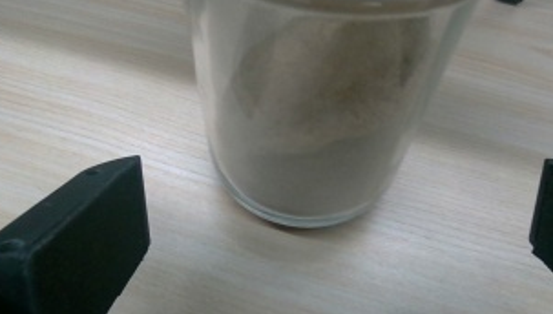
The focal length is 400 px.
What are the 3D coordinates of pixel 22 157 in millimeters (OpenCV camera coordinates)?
(-130, 0, 212)

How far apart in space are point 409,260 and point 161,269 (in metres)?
0.114

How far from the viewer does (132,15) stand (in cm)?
28.7

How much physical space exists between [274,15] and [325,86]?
26 mm

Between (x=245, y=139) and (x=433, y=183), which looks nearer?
(x=245, y=139)

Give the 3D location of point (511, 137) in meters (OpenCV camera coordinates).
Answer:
(0.143, -0.012, 0.232)

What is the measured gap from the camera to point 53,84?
24.4 cm

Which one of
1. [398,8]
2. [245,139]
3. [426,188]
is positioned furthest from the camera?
[426,188]

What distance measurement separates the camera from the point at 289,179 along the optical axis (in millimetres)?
156

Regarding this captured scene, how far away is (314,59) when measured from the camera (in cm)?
10.7

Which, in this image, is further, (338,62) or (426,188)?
(426,188)

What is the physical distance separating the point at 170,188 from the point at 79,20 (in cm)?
15.8

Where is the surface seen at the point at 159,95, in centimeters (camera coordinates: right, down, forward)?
(-7.0, -3.7, 24.3)

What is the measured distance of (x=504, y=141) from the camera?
0.754ft

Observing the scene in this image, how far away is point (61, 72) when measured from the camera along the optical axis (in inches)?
9.86

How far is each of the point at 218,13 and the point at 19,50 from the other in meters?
0.216

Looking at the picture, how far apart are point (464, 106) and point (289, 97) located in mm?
171

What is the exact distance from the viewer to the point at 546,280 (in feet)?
0.597

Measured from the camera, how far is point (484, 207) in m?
0.204

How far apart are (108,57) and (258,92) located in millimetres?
177

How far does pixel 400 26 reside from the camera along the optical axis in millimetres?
99

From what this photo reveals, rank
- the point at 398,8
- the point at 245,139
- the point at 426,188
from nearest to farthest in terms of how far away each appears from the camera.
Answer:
the point at 398,8, the point at 245,139, the point at 426,188
